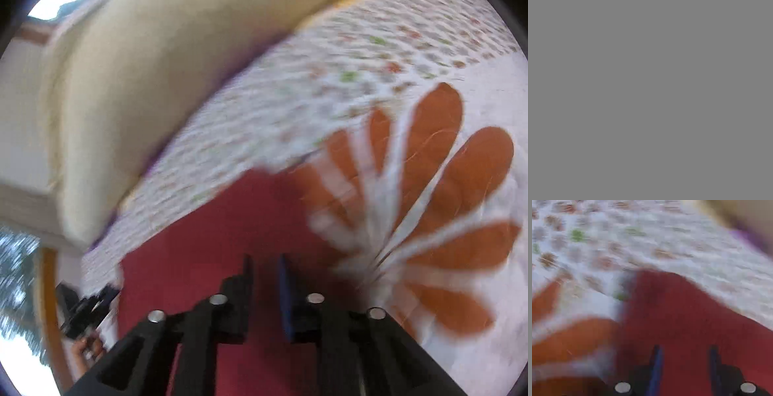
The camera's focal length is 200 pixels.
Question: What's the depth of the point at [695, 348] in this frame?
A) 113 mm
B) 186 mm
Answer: B)

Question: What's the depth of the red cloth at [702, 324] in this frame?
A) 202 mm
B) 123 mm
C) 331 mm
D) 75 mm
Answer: A)

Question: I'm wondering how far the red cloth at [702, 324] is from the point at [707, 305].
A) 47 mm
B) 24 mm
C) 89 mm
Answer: B)

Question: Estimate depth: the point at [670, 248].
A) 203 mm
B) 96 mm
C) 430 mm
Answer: A)

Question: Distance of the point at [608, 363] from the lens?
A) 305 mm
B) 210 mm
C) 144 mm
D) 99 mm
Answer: C)

